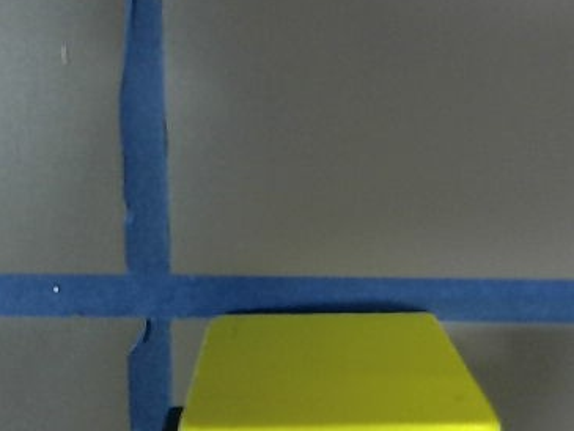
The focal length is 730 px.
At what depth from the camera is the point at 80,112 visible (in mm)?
156

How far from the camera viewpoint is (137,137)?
0.514 feet

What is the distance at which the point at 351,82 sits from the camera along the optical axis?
15.3cm

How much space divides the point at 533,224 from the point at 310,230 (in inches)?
1.89

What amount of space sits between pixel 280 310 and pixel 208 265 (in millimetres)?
19

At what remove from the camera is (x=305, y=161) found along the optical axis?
157mm

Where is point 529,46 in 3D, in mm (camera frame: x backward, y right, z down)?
(-151, 50, -35)

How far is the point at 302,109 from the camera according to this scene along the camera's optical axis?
155mm

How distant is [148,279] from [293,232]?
3.4 cm

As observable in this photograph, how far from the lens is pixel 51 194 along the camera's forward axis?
0.524 feet

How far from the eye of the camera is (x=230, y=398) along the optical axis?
0.119 m

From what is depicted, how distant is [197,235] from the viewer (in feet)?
0.528

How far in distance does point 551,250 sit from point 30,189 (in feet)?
0.376

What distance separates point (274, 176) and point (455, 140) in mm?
39

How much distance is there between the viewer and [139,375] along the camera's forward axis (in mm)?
168

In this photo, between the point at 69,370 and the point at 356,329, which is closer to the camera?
the point at 356,329

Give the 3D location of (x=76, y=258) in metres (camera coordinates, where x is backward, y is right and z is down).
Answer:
(-0.163, -0.047, 0.010)

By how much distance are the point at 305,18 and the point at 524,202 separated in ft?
0.200

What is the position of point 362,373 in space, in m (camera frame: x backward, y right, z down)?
(-0.128, 0.013, 0.027)
